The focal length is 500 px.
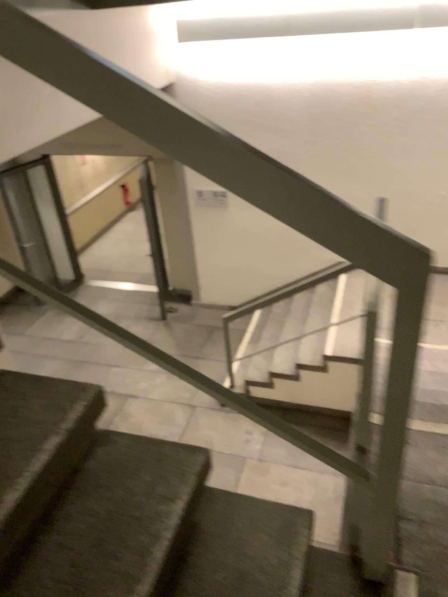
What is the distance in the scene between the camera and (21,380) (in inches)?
55.0

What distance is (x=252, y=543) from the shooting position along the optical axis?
1258mm

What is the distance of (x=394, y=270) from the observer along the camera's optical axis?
84cm

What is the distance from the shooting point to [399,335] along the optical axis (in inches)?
36.6

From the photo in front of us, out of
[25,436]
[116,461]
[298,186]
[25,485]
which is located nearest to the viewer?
[298,186]

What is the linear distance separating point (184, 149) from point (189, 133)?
3 cm

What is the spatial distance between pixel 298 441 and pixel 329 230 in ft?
1.74

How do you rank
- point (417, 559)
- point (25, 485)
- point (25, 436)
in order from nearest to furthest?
1. point (25, 485)
2. point (25, 436)
3. point (417, 559)

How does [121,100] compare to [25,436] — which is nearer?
[121,100]

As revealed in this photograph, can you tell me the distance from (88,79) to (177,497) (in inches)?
37.4

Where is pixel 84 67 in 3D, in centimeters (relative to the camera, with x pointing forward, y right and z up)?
(83, -23, 37)

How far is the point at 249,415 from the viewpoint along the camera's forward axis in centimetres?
117

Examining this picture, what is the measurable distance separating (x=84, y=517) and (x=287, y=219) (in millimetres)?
837

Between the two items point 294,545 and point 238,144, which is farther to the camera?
point 294,545

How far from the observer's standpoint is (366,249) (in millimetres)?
832

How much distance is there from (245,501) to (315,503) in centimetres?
328

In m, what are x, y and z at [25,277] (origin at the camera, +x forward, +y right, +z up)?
(1.19, -0.47, 0.03)

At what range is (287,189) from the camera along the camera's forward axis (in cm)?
82

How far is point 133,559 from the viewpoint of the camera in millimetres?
1076

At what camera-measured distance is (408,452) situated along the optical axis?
1903 millimetres

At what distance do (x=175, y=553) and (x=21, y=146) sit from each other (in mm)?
3052

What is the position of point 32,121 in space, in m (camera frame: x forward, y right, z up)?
(3.51, -1.33, 1.20)
